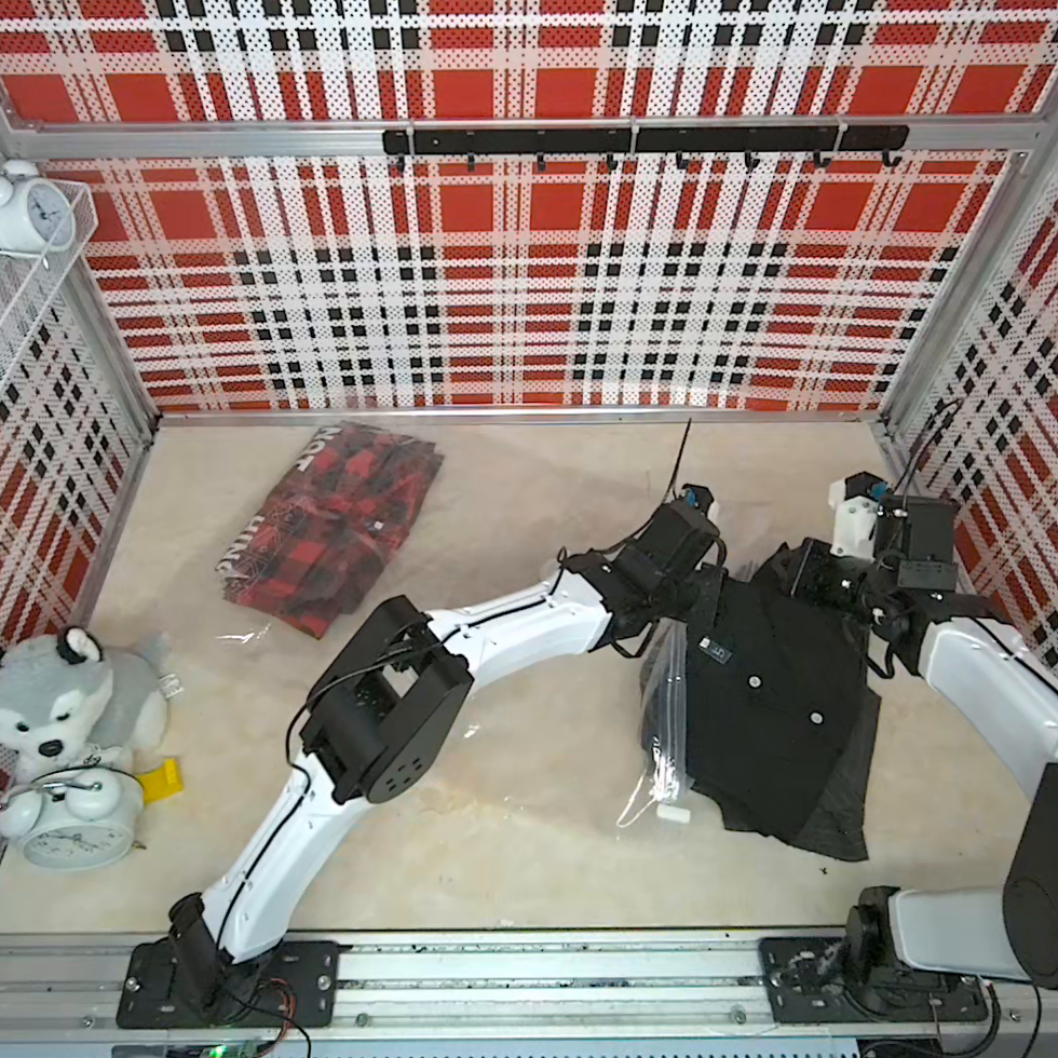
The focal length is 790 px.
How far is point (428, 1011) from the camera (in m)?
0.741
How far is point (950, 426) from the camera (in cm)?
115.0
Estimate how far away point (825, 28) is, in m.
0.843
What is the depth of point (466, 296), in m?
1.130
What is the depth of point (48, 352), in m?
1.026
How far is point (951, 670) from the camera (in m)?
0.592
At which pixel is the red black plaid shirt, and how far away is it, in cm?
(310, 548), 103.9 cm
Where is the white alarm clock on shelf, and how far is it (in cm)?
(23, 209), 81.3 cm
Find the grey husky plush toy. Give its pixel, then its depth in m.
(64, 700), 0.743 m
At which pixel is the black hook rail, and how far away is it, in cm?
(824, 143), 90.4 cm
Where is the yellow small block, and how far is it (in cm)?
(167, 782), 85.5 cm
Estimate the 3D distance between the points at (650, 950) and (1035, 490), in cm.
70.9
